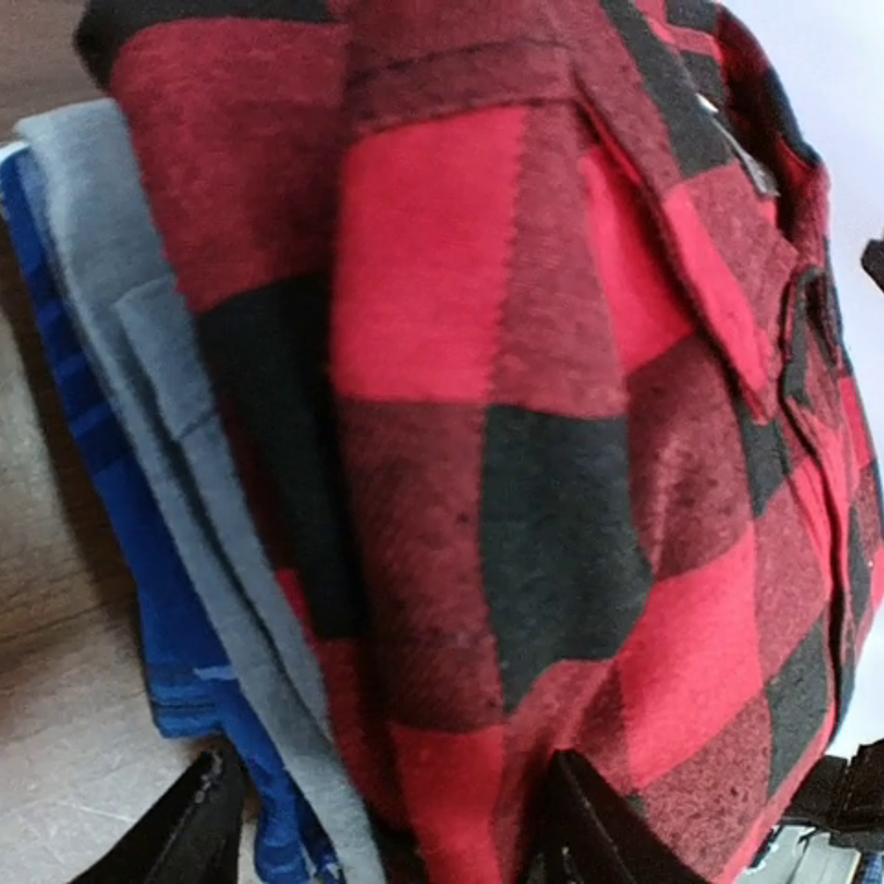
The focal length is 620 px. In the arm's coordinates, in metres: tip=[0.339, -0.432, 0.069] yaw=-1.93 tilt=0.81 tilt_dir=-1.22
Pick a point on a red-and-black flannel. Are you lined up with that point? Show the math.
Red-and-black flannel: at (520, 326)
Spot straight below the gripper: (392, 781)
Offset right in the image: about -0.013 m, ignoring height (the point only appears right of the landing spot because of the viewpoint)
Offset up in the image: about 0.064 m
Image right, in the arm's axes = (cos(yaw), sin(yaw)) = (cos(-1.93), sin(-1.93)) = (-0.352, -0.936)
Image up, in the arm's axes = (-sin(yaw), cos(yaw)) = (0.936, -0.352)
Move = offset right * image right + offset up * image up = -0.013 * (-0.352, -0.936) + 0.064 * (0.936, -0.352) = (0.064, -0.010) m
Target = tip + move = (0.339, -0.432) + (0.064, -0.010) = (0.403, -0.442) m
Length of the move = sqrt(0.064^2 + (-0.010)^2) = 0.065 m
Lined up (within 0.02 m)? 0.065 >= 0.02, so no
